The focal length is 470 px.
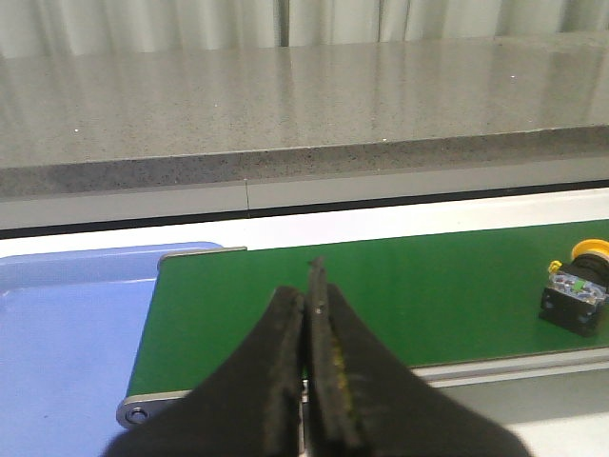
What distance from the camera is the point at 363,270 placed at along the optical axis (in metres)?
0.401

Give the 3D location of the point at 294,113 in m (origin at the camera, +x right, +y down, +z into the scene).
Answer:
(-0.016, -0.136, 0.678)

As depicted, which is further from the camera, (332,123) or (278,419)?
(332,123)

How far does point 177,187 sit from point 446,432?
1.843 feet

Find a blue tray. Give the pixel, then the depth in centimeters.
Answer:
[67, 333], 43.7 centimeters

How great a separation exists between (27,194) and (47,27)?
638mm

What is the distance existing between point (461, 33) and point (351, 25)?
10.69 inches

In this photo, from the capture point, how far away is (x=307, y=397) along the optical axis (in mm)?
88

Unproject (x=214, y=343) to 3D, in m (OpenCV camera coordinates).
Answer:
(-0.065, 0.098, 0.336)

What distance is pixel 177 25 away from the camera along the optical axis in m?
1.044

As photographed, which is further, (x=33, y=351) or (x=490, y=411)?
(x=33, y=351)

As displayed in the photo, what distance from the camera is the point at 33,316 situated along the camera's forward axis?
0.458 m

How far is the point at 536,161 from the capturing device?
0.606 meters

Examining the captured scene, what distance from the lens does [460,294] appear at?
37.0cm

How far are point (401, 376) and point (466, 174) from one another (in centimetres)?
58.2

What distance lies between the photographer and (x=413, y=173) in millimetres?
607

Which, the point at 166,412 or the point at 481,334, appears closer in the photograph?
the point at 166,412

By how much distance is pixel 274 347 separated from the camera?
3.23 inches
